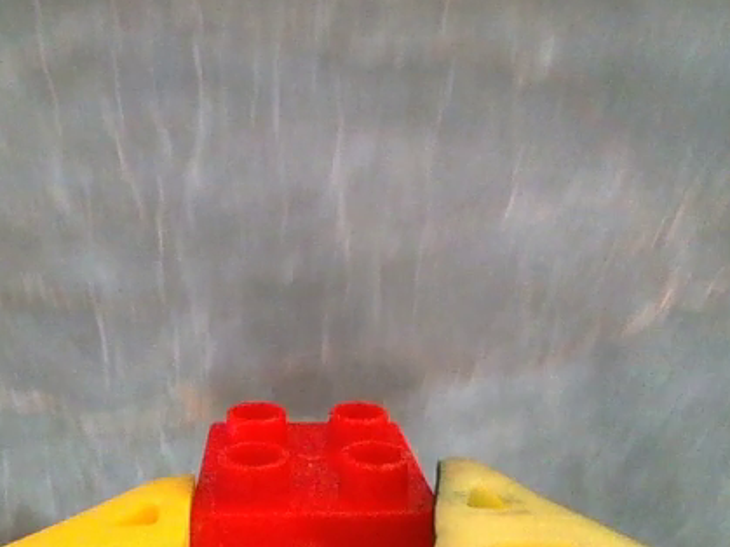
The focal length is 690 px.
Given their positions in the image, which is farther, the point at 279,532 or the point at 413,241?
the point at 413,241

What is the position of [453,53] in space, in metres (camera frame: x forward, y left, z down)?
(0.177, -0.023, -0.057)

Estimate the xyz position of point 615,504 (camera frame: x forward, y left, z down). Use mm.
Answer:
(176, -62, 57)

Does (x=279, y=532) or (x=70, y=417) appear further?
(x=70, y=417)

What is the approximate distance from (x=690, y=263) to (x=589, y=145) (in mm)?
40

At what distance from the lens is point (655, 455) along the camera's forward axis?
177 mm

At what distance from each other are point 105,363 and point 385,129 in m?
0.091

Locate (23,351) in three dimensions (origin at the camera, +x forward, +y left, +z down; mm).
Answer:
(163, 84, 19)

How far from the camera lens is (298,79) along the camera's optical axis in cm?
17.3

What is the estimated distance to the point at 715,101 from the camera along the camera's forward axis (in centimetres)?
18.3

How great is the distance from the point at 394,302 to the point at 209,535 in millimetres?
103

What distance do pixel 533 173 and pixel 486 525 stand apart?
0.388ft

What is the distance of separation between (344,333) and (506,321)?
0.041 m

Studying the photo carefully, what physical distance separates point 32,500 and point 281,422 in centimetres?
9.7

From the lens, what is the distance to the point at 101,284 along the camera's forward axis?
16.6 cm

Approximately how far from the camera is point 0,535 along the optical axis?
16.1cm

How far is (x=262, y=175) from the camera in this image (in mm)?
171

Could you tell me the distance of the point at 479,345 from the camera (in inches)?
6.86

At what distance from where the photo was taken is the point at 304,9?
0.571ft

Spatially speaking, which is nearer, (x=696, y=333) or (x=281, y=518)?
(x=281, y=518)

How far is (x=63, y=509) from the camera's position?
0.163m
